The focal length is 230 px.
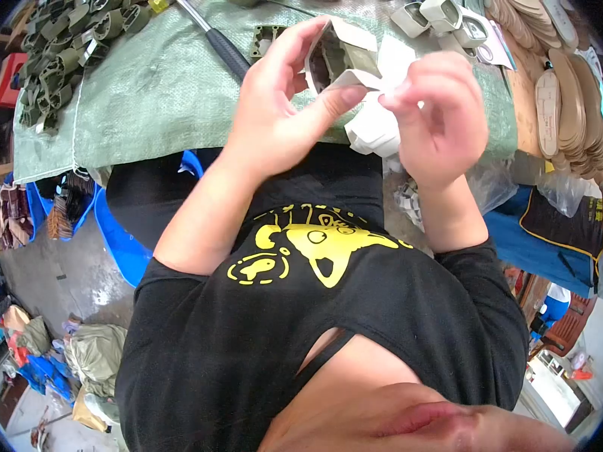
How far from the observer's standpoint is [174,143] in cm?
25.9

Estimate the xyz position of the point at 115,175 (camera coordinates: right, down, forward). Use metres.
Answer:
(-0.436, -0.122, 0.408)

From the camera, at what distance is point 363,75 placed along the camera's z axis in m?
0.112

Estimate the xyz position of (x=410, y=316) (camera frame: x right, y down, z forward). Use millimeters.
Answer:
(95, 78, 175)

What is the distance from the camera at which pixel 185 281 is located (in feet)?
0.751

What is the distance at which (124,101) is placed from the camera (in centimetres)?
21.8

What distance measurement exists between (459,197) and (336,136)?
0.579 feet

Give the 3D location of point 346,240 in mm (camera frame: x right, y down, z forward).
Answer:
(49, 16, 250)

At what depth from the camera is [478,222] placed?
0.841 ft

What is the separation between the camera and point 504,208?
797 mm

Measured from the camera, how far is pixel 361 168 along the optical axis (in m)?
0.436

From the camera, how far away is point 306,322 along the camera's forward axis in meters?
0.182

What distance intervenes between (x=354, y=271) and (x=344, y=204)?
22.8cm

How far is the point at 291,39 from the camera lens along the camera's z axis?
4.63 inches
